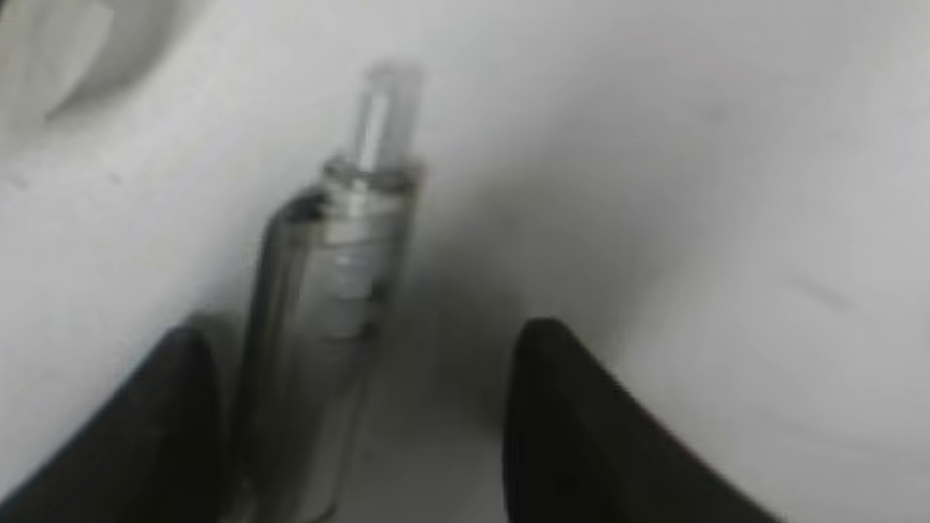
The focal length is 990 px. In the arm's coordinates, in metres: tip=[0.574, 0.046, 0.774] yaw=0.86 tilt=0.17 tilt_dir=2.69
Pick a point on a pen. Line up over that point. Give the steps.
Pen: pixel (322, 358)
Going straight down, the gripper lands at: (366, 406)
Gap right in the image ≈ -0.004 m
Gap up in the image ≈ 0.012 m
Image right, in the arm's axes = (cos(yaw), sin(yaw)) = (cos(0.86), sin(0.86)) = (0.652, 0.758)
Image up, in the arm's axes = (-sin(yaw), cos(yaw)) = (-0.758, 0.652)
Move = gap right × image right + gap up × image up = -0.004 × (0.652, 0.758) + 0.012 × (-0.758, 0.652) = (-0.012, 0.005) m
Target = tip + move = (0.574, 0.046) + (-0.012, 0.005) = (0.562, 0.051) m
Distance to move = √((-0.012)² + 0.005²) = 0.013 m
Lined up before moving (within 0.02 m)? 0.013 < 0.02, so yes
